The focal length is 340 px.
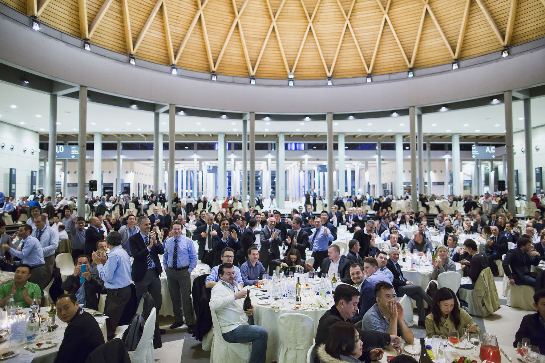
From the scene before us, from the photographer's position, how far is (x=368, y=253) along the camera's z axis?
6684 mm

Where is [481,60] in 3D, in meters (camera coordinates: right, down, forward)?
(8.95, -5.19, 14.35)

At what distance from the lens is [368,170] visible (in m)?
39.4

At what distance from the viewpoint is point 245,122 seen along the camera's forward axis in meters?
18.3

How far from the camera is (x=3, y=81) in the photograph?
1098 centimetres

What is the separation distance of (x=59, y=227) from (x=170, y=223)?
3.20 m

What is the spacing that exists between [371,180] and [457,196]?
1692cm

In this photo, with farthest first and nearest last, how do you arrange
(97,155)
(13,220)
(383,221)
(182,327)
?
(97,155), (13,220), (383,221), (182,327)

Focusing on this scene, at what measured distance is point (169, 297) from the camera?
5.68 m

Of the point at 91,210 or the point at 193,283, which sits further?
the point at 91,210

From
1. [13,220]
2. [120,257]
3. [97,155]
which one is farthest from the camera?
[97,155]

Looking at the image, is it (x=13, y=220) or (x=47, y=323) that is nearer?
(x=47, y=323)

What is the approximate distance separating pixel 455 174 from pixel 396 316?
24.0 meters

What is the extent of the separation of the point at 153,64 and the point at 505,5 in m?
14.5

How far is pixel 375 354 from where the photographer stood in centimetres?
253

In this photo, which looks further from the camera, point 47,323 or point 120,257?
point 120,257

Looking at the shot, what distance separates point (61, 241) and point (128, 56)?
936 cm

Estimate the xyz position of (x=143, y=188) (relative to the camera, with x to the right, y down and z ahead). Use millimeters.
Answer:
(-13325, 768, 34656)

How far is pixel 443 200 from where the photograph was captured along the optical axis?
63.0 feet

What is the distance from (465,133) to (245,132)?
16.2m

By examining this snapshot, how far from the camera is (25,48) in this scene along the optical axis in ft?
34.0

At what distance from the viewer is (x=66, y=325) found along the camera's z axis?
11.7 ft

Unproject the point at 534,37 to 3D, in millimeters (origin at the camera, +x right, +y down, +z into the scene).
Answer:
(9950, -5468, 12750)
